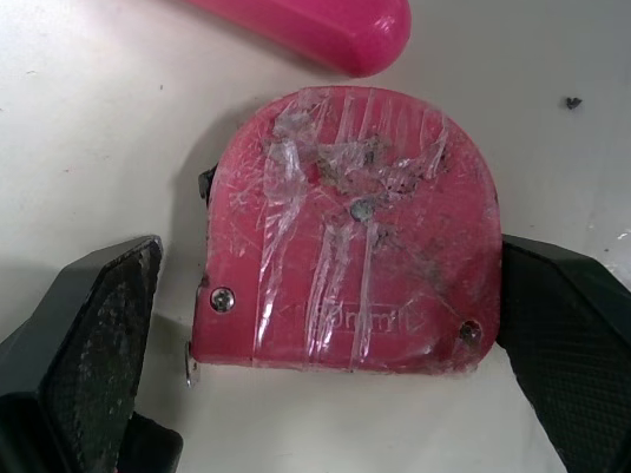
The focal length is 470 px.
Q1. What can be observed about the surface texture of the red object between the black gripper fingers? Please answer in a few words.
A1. Wrinkled, clear film with dirt smudges

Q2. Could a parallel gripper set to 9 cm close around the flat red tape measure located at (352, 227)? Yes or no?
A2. Yes.

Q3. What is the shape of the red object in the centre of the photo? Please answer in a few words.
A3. Rounded top with a flat base

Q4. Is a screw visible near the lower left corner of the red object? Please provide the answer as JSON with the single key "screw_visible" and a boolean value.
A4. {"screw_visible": true}

